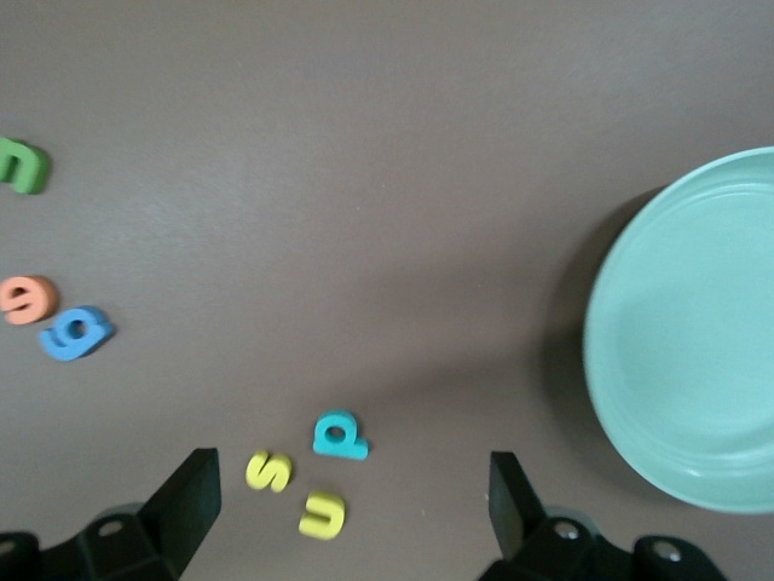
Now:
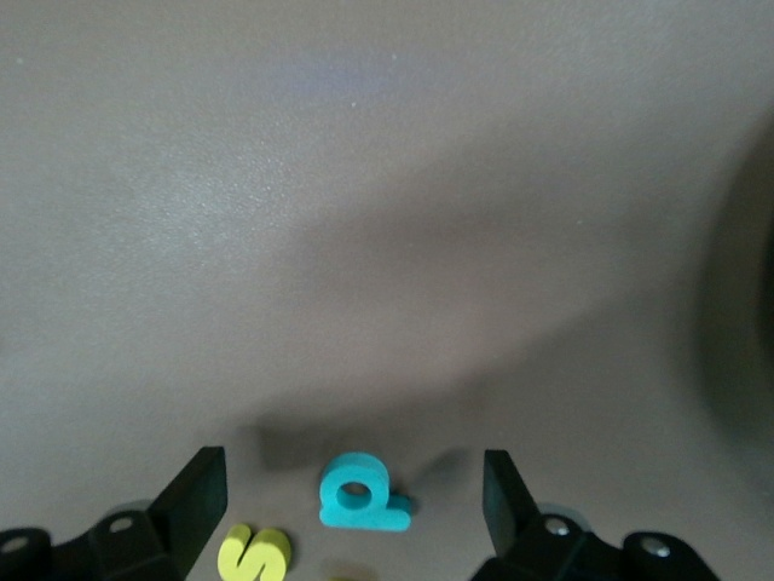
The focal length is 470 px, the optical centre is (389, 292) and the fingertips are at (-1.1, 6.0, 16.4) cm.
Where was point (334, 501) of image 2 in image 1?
[322, 437]
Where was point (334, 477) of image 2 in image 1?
[323, 422]
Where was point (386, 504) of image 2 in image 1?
[354, 441]
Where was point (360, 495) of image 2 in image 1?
[339, 435]
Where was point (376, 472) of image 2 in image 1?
[349, 421]
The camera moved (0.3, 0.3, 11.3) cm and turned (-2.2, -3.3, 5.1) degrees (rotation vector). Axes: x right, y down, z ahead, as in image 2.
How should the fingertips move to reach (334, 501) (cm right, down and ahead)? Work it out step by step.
In image 1: (322, 437)
Lens distortion: small
Corrected for the turn = (322, 437) rotated by (2.2, 3.3, -5.1) degrees = (362, 421)
Shift in y = 421 - 501 = -80 px
Pixels from centre = 421 - 292 = 129 px
Depth = (focal length × move down - pixels from centre × move ahead) / shift = (470 × 0.3 - 129 × 11.3) / (-80) = (141 - 1457.7) / (-80) = -1316.7 / (-80) = 16.5 cm
Right of the camera = (x - centre x) × depth / focal length = (334 - 389) × 16.5 / 470 = -1.9 cm
Down from the camera = (y - centre y) × depth / focal length = (501 - 292) × 16.5 / 470 = 7.3 cm
From the fingertips = (right, down, depth) - fingertips = (-1.9, 7.3, 16.5) - (-1.1, 6.0, 16.4) = (-0.8, 1.3, 0.1) cm
Between the fingers? maybe
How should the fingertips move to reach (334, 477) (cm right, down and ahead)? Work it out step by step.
In image 1: (323, 422)
Lens distortion: small
Corrected for the turn = (323, 422) rotated by (2.2, 3.3, -5.1) degrees = (362, 406)
Shift in y = 406 - 477 = -71 px
Pixels from centre = 406 - 292 = 114 px
Depth = (focal length × move down - pixels from centre × move ahead) / shift = (470 × 0.3 - 114 × 11.3) / (-71) = (141 - 1288.2) / (-71) = -1147.2 / (-71) = 16.2 cm
Right of the camera = (x - centre x) × depth / focal length = (334 - 389) × 16.2 / 470 = -1.9 cm
Down from the camera = (y - centre y) × depth / focal length = (477 - 292) × 16.2 / 470 = 6.4 cm
From the fingertips = (right, down, depth) - fingertips = (-1.9, 6.4, 16.2) - (-1.1, 6.0, 16.4) = (-0.8, 0.4, -0.2) cm
Between the fingers? yes
